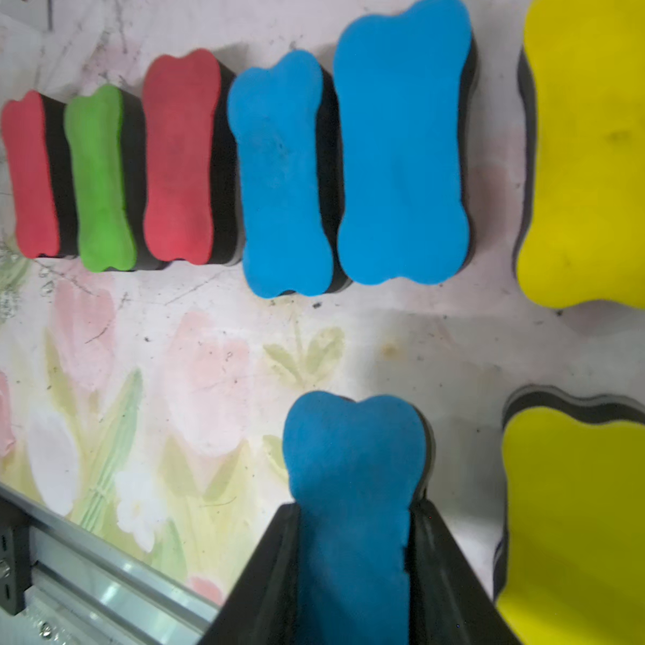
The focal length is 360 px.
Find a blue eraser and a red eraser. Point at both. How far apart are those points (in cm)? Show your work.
Blue eraser: at (405, 59), depth: about 9.8 cm
Red eraser: at (190, 142), depth: about 13.3 cm
Gap across the image: about 7.4 cm
Depth gap = 13.3 - 9.8 = 3.5 cm
Total distance = sqrt(gap across the image^2 + depth gap^2) = sqrt(7.4^2 + 3.5^2) = 8.2 cm
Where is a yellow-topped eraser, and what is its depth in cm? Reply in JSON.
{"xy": [594, 468], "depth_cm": 9.0}
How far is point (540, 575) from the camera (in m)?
0.097
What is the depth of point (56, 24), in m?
0.186
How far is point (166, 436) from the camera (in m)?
0.185
